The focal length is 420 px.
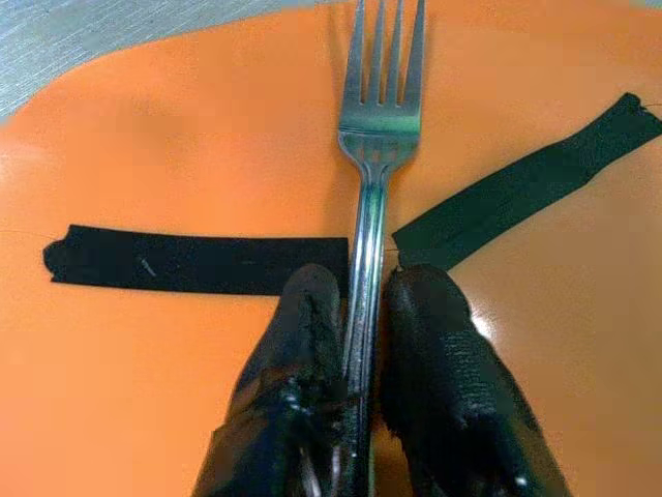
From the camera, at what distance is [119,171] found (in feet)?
0.411

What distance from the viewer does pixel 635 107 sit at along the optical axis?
0.391 feet

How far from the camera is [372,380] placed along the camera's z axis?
87 millimetres

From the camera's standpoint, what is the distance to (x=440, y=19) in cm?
12.7

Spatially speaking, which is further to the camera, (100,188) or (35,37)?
(35,37)

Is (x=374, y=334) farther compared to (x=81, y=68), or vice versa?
(x=81, y=68)

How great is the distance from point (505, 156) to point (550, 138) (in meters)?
0.014

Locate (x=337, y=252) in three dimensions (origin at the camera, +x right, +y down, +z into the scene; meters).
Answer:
(0.002, 0.002, 0.110)

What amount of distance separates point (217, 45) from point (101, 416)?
11.4 cm

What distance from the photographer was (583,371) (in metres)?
0.096

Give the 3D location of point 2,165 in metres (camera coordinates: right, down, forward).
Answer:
(-0.093, -0.022, 0.118)

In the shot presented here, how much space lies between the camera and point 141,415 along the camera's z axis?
3.88 inches

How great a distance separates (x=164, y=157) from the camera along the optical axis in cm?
12.7

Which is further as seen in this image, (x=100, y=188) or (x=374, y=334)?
(x=100, y=188)

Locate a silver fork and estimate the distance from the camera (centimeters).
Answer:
(380, 113), 11.8 centimeters

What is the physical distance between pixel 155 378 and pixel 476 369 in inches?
3.05

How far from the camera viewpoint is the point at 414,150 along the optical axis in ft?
0.378

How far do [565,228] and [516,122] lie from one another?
0.033m
